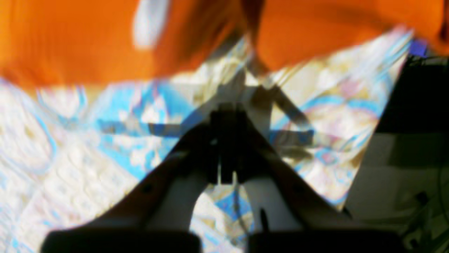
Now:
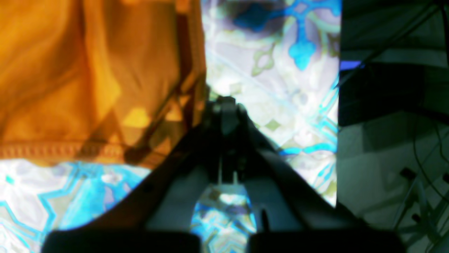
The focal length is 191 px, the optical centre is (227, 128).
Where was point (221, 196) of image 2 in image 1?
hidden
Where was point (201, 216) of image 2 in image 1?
hidden
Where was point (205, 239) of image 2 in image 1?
hidden
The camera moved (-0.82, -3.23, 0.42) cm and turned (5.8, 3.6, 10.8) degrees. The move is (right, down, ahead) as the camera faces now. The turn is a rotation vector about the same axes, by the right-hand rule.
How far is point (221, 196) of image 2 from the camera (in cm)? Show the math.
In image 1: hidden, so can't triangulate
Depth: about 12.7 cm
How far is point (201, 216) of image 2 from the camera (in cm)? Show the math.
In image 1: hidden, so can't triangulate
Depth: about 13.4 cm
